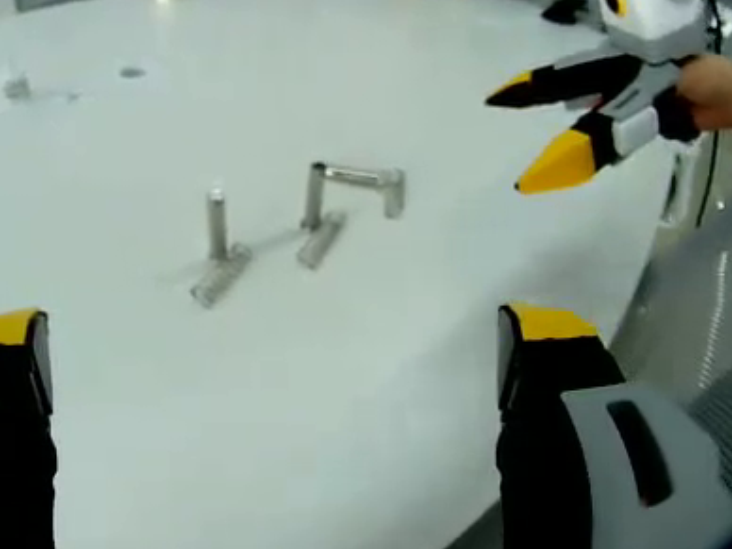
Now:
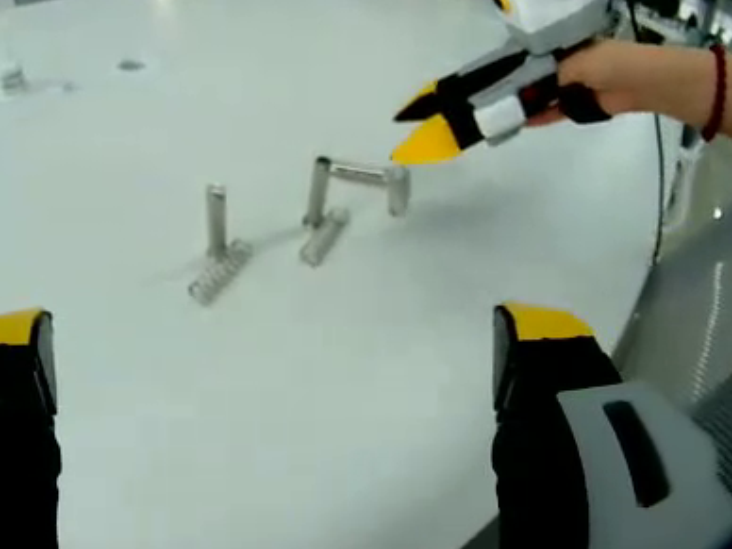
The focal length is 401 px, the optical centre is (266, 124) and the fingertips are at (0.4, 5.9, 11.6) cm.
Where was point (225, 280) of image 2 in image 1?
[226, 283]
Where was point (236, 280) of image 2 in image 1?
[237, 282]
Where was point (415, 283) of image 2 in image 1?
[411, 284]
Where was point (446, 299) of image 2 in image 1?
[443, 299]
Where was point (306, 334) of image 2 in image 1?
[304, 334]
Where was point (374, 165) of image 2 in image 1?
[369, 168]
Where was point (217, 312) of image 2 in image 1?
[219, 314]
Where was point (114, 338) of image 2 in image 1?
[118, 340]
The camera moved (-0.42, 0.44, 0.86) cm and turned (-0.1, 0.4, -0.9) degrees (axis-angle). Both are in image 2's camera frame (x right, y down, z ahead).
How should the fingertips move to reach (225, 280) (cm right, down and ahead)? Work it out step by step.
In image 1: (226, 283)
Lens distortion: small
Corrected for the turn = (226, 283) rotated by (0.1, -0.4, 0.9) degrees = (221, 282)
Shift in x = 221 - 225 = -4 px, too small to triangulate
Estimated depth: about 24.4 cm
Right of the camera: about -2.6 cm
Down from the camera: about 10.1 cm
From the fingertips = (right, down, depth) - fingertips = (-2.6, 10.1, 24.4) - (0.4, 5.9, 11.6) = (-3.0, 4.2, 12.8) cm
Would closing now pinch that exact spot? no
